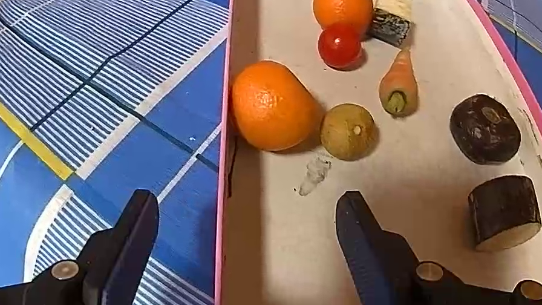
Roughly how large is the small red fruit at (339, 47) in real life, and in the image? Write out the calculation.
Physical size ≈ 2.6 cm
Endpoints: (334, 24), (344, 68)
Size in pixels = sqrt((344 - 334)^2 + (68 - 24)^2) = 45 px
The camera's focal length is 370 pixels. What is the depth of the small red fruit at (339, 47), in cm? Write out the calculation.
Distance = focal length * physical size / size in pixels = 370 * 2.6 / 45 = 21.4 cm
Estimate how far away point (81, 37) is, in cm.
21.9
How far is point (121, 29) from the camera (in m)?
0.23
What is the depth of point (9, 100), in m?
0.18
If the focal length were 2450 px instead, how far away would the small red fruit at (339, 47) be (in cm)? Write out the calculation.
Distance = focal length * physical size / size in pixels = 2450 * 2.6 / 45 = 141.6 cm
